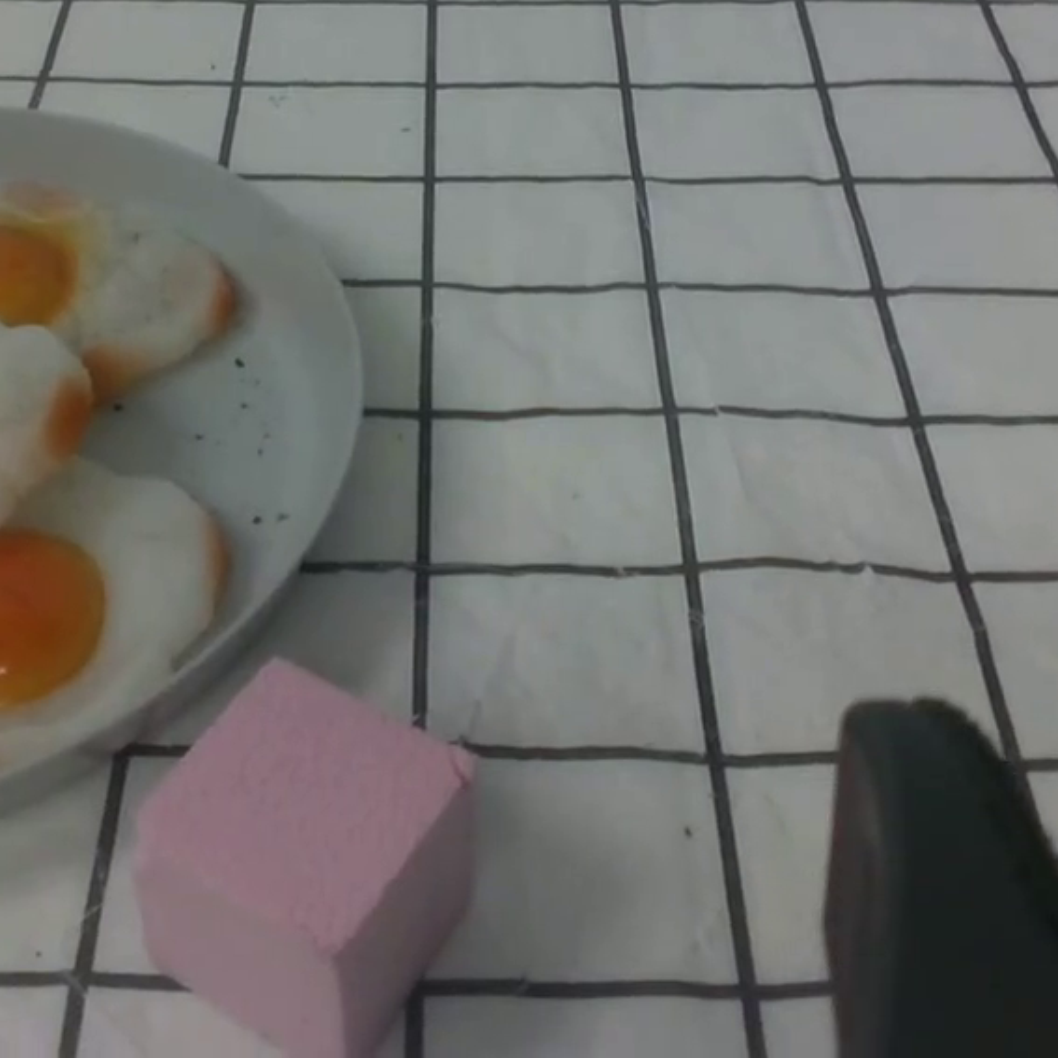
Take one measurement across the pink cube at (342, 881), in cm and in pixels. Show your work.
Actual span ≈ 4.5 cm
Edge pixels: (171, 772), (441, 945)
Span in pixels = √((441 − 171)² + (945 − 772)²) = 321 px
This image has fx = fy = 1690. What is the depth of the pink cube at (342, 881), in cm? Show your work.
Distance = focal length × actual span / span in pixels = 1690 × 4.5 / 321 = 23.7 cm
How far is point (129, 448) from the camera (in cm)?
31.9
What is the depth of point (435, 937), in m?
0.239
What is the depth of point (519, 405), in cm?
32.9
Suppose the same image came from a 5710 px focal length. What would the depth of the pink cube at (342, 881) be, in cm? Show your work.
Distance = focal length × actual span / span in pixels = 5710 × 4.5 / 321 = 80.0 cm
